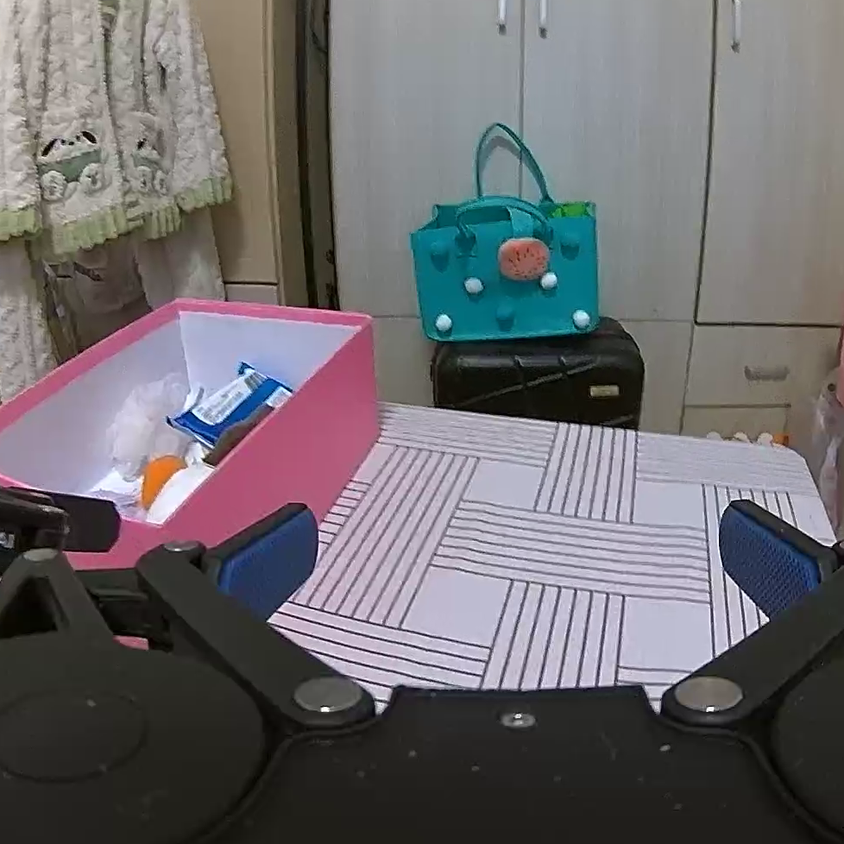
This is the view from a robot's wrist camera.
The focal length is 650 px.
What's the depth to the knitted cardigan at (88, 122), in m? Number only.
0.800

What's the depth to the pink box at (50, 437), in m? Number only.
0.370

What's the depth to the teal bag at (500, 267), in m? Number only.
0.964

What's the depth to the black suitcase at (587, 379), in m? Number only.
1.023

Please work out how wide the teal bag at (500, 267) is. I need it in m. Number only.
0.288

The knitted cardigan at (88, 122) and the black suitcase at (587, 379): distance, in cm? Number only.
91.3

